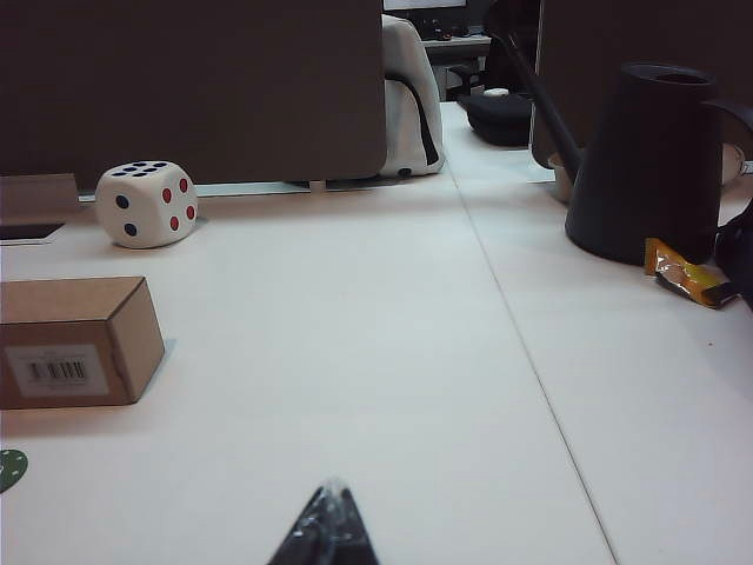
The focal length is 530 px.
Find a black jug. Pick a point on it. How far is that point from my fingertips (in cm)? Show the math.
Where the fingertips would meet: pixel (333, 489), depth ≈ 9.6 cm
Black jug: pixel (646, 163), depth ≈ 49.4 cm
Forward = object depth - fingertip depth = 49.4 - 9.6 = 39.8 cm
Right of the fingertips ≈ 25.0 cm
Down from the fingertips ≈ -14.5 cm
Straight-line distance = sqrt(forward^2 + right^2 + down^2) = sqrt(39.8^2 + 25.0^2 + (-14.5)^2) = 49.2 cm
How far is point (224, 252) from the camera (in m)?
0.592
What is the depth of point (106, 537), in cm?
27.4
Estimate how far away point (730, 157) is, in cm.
67.6
